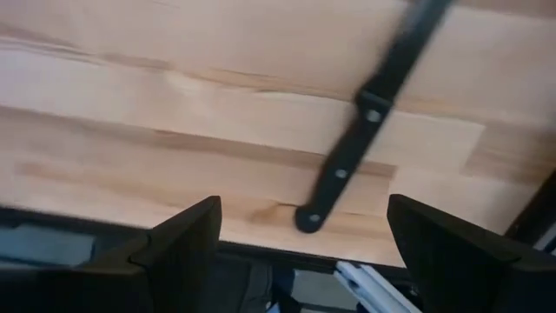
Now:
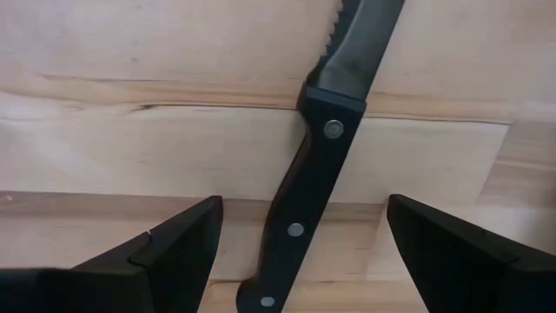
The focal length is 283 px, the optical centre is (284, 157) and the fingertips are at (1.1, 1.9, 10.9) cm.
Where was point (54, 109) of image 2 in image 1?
[210, 86]
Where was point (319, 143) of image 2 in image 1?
[362, 123]
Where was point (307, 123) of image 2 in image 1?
[358, 111]
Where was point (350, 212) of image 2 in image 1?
[377, 167]
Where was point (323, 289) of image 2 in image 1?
[350, 217]
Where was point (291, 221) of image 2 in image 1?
[337, 168]
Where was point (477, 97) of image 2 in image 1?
[467, 105]
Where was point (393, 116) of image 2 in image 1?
[411, 111]
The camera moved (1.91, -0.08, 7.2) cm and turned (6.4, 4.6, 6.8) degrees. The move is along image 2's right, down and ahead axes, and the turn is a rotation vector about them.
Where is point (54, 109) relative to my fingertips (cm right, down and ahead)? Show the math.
Same point in image 1: (210, 86)
Lens distortion: small
Without the rotation = (210, 86) rotated by (-6.4, -4.6, -6.8) degrees = (181, 128)
Parallax in x = 181 - 54 = 127 px
Pixels from centre = 181 - 284 = -103 px
Depth = (focal length * move right - pixels from centre * move ahead) / parallax = (283 * 1.91 - (-103) * 7.2) / 127 = (540.53 - (-741.6)) / 127 = 1282.13 / 127 = 10.1 cm
Right of the camera = (x - centre x) * depth / focal length = (54 - 284) * 10.1 / 283 = -8.2 cm
Down from the camera = (y - centre y) * depth / focal length = (109 - 157) * 10.1 / 283 = -1.7 cm
Offset = (right, down, depth) - fingertips = (-8.2, -1.7, 10.1) - (1.1, 1.9, 10.9) = (-9.3, -3.6, -0.8) cm
Would closing now pinch that exact spot? no
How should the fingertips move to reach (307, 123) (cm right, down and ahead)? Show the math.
Same point in image 1: (358, 111)
Lens distortion: small
Without the rotation = (358, 111) rotated by (-6.4, -4.6, -6.8) degrees = (329, 137)
Parallax in x = 329 - 307 = 22 px
Pixels from centre = 329 - 284 = 45 px
Depth = (focal length * move right - pixels from centre * move ahead) / parallax = (283 * 1.91 - 45 * 7.2) / 22 = (540.53 - 324) / 22 = 216.53 / 22 = 9.8 cm
Right of the camera = (x - centre x) * depth / focal length = (307 - 284) * 9.8 / 283 = 0.8 cm
Down from the camera = (y - centre y) * depth / focal length = (123 - 157) * 9.8 / 283 = -1.2 cm
Offset = (right, down, depth) - fingertips = (0.8, -1.2, 9.8) - (1.1, 1.9, 10.9) = (-0.3, -3.1, -1.1) cm
Would closing now pinch that exact spot? no
